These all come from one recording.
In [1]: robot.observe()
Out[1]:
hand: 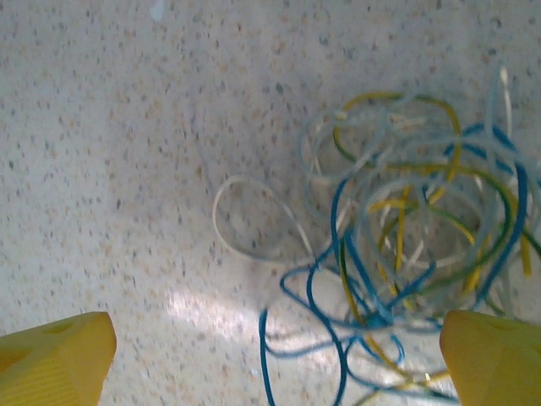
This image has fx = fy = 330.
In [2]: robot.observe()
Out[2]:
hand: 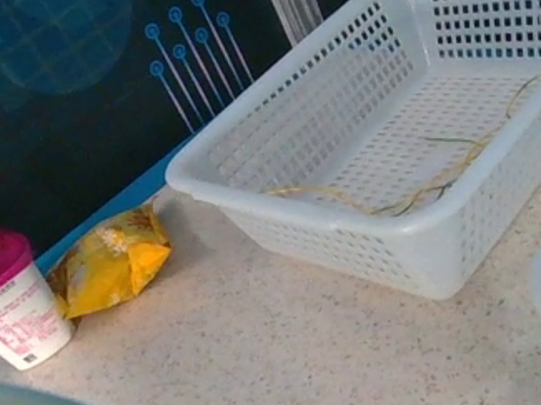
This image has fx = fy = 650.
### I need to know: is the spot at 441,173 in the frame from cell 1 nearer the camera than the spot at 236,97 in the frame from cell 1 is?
yep

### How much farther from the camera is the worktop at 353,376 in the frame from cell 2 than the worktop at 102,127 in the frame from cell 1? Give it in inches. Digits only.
9.9

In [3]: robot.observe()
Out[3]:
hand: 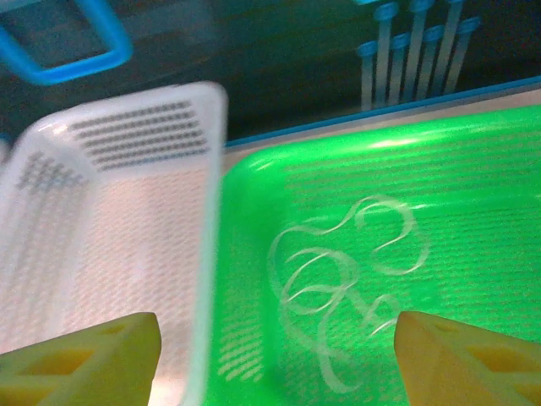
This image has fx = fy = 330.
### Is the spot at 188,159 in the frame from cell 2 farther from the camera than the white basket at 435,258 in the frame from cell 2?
yep

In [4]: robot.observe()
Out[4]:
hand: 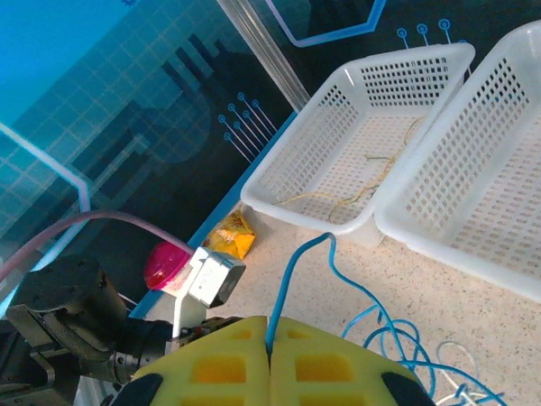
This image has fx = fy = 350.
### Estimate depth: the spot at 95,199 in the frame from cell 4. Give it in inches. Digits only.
27.3

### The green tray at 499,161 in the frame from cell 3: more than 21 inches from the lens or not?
nope

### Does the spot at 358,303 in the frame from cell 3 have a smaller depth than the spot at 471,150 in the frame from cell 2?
yep

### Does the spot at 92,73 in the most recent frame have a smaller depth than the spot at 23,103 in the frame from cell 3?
nope

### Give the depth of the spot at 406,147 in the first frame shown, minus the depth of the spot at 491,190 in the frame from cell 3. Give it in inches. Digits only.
-8.1

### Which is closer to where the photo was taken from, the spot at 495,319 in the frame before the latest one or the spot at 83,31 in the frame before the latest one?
spot at 495,319 in the frame before the latest one

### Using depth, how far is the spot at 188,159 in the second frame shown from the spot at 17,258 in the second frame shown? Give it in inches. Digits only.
6.4

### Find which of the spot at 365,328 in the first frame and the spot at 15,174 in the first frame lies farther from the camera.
spot at 15,174 in the first frame

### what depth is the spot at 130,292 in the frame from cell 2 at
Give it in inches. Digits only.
22.9

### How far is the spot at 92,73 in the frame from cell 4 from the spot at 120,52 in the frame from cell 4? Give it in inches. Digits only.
2.6

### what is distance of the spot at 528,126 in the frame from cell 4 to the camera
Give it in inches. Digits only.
18.6

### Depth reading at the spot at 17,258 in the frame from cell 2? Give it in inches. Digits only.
20.6

